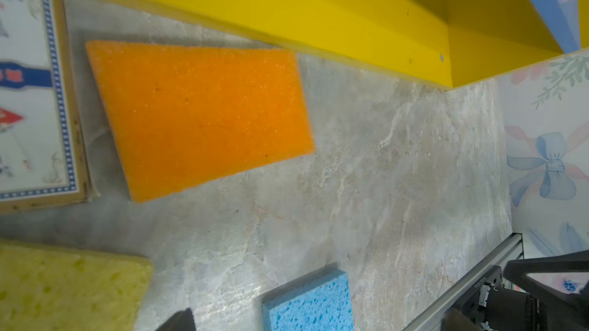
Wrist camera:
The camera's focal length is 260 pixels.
> Suppose the pale yellow sponge @ 48,303 is pushed on its left side, camera view. Does it slide toward the orange sponge @ 206,111?
yes
> Moving the pale yellow sponge @ 48,303 which way, left or right, would make it less off-centre in the picture?
right
> In a y-up frame laid over the photo, is the y component of the offset vector from the pale yellow sponge @ 48,303 toward the orange sponge @ 206,111 positive or negative?
positive
